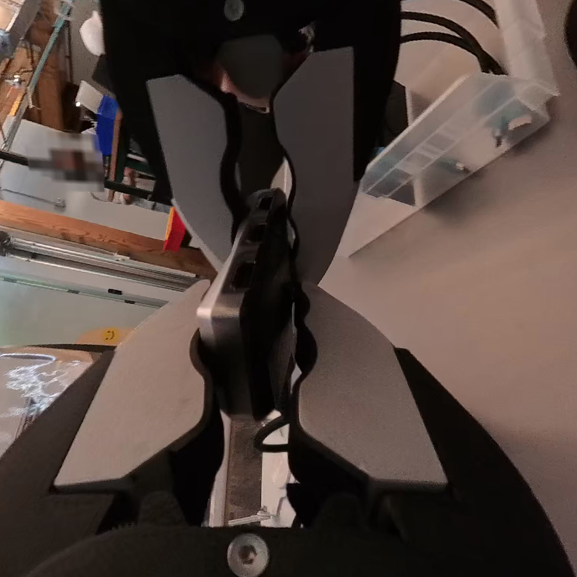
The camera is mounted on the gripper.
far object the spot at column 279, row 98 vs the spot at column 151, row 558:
the spot at column 279, row 98
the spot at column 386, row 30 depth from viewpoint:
0.113 m
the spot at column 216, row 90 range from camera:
0.125 m
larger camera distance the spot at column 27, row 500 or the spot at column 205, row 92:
the spot at column 205, row 92
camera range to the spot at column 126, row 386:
0.078 m
